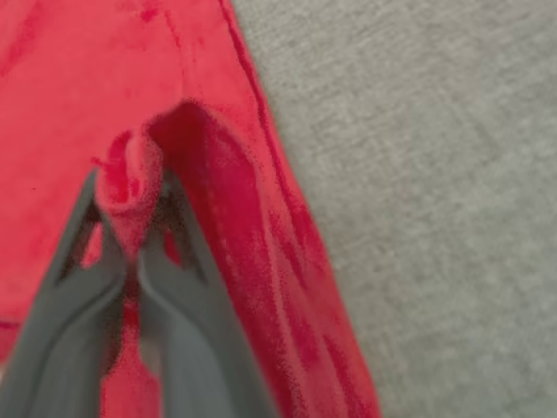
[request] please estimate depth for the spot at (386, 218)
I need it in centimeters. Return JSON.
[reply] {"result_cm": 12.8}
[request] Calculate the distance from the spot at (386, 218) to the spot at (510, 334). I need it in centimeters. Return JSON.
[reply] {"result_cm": 2.9}
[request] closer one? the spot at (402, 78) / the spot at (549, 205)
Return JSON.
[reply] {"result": "spot at (549, 205)"}
